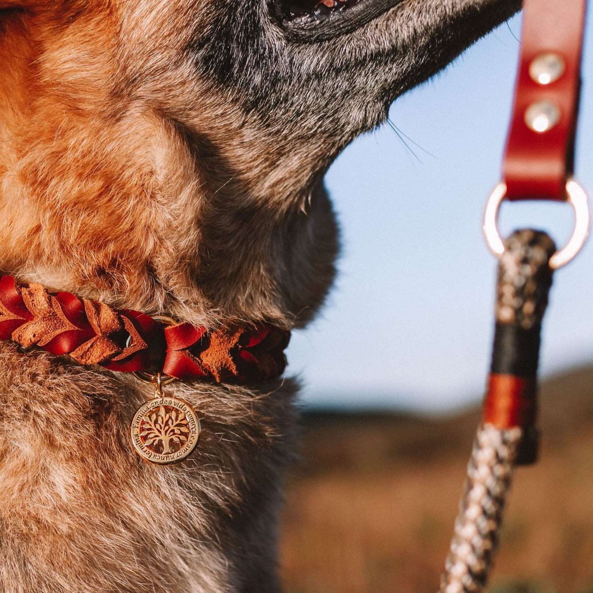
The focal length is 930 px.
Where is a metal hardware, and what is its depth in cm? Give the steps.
Location: (560, 254)
Edge pixels: (484, 222), (587, 225)
Span in the image = sqrt((587 - 484)^2 + (225 - 222)^2) = 103 px
Actual span ≈ 4.0 cm
Depth = focal length * actual span / span in the image = 930 * 4.0 / 103 = 36.1 cm
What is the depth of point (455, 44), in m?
0.534
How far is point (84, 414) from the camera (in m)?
0.521
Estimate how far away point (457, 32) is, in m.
0.524
